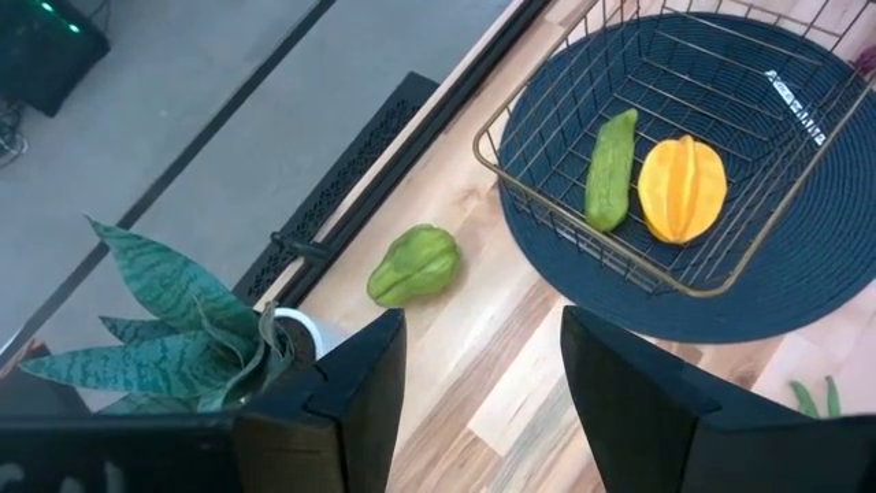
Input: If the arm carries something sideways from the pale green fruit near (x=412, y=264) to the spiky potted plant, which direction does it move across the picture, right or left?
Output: left
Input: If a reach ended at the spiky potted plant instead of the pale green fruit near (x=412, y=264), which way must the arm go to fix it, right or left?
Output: right
